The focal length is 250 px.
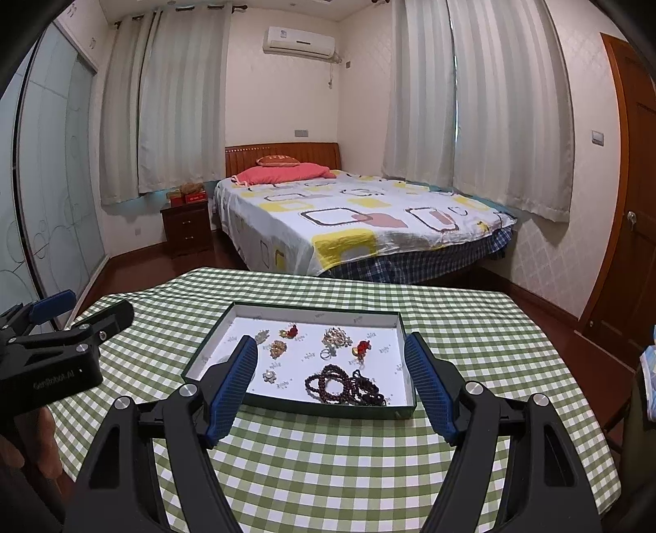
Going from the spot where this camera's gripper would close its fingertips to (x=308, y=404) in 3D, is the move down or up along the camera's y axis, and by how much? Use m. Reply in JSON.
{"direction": "down", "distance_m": 0.124}

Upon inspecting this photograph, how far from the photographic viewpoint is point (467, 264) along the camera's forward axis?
1.200 m

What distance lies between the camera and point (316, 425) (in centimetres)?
28.6

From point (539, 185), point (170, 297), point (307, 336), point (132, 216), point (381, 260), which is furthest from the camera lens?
point (132, 216)

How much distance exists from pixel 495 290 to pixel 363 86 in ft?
7.976

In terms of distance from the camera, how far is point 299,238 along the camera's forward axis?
754mm

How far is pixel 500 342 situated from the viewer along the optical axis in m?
0.407

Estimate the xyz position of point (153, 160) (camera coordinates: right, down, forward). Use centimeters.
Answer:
(-168.6, -108.1, 175.8)

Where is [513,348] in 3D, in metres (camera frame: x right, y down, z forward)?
(0.360, 0.146, 0.387)

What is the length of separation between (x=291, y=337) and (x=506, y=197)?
62.48 inches

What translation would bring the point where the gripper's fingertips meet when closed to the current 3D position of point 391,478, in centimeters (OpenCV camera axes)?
(6.8, 19.8, 8.3)

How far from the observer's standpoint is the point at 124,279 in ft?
5.543

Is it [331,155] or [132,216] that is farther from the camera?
[331,155]

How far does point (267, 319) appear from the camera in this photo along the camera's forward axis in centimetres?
49.0

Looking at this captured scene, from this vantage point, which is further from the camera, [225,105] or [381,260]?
[225,105]

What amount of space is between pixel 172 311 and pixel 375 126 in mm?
2551

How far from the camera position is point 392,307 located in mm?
558

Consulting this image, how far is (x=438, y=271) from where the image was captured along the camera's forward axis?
41.81 inches

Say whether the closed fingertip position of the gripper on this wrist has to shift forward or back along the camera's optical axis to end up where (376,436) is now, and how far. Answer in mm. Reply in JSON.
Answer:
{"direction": "forward", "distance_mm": 140}

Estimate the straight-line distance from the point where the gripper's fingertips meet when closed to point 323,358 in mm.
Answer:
288

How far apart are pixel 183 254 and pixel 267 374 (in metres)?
2.206

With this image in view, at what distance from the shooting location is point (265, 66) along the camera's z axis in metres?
2.026

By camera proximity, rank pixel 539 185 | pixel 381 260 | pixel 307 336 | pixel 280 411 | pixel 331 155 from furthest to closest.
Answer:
1. pixel 331 155
2. pixel 539 185
3. pixel 381 260
4. pixel 307 336
5. pixel 280 411

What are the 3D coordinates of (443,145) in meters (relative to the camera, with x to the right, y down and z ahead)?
(0.842, -0.974, 1.589)

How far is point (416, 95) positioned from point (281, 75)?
1617mm

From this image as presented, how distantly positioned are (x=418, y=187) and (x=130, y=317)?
6.699 ft

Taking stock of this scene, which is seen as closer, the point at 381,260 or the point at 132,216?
the point at 381,260
